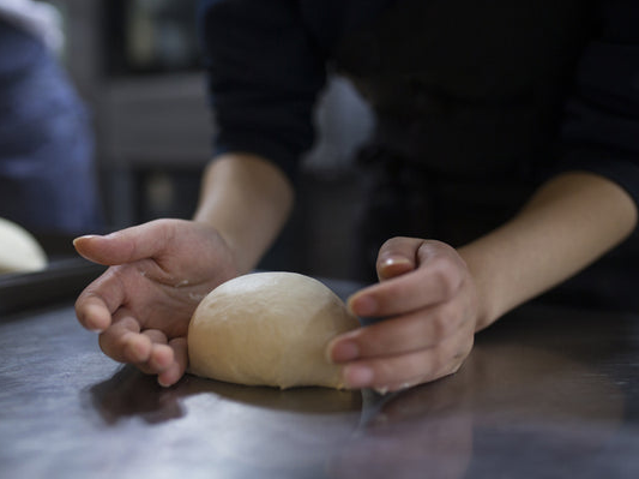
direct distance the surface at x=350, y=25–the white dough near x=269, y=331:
38.1 centimetres
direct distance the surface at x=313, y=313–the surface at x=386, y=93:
38.6 centimetres
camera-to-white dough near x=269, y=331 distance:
67.1 centimetres
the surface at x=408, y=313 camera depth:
60.5 centimetres
